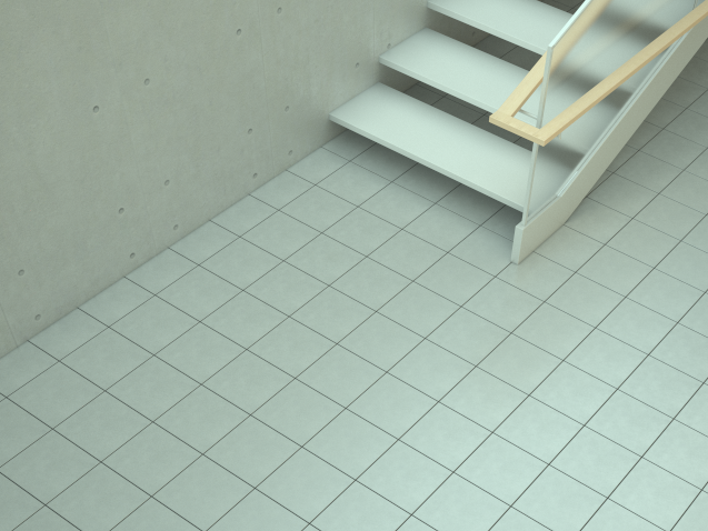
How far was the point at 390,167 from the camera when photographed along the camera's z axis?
245 inches

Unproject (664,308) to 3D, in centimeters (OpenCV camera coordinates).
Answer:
(168, 20, 522)

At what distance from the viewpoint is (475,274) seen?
5436 mm

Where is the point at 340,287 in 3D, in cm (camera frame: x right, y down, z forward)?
(-7, 12, 535)

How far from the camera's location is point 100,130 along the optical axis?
499 cm

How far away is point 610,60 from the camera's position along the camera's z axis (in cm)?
544

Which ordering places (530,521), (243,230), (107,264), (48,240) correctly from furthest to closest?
(243,230), (107,264), (48,240), (530,521)

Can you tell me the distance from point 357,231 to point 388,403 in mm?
1356

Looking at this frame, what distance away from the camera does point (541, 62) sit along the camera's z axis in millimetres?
5152

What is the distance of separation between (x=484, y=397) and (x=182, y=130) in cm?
208

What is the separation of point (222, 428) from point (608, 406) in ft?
6.18

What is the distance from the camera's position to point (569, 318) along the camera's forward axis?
515cm

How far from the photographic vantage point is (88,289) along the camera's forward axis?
5236 millimetres

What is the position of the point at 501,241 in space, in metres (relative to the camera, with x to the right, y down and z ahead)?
(0.84, -0.13, 5.67)

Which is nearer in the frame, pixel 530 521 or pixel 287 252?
pixel 530 521

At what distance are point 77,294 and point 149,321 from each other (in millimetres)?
390

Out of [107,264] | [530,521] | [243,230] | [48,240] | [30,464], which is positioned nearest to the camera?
[530,521]

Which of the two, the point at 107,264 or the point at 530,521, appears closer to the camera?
the point at 530,521

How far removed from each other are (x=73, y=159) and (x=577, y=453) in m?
2.72

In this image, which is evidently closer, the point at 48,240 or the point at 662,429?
the point at 662,429

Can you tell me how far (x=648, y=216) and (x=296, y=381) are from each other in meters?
2.45

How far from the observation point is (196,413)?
4.61 m

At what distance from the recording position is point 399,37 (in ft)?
21.8
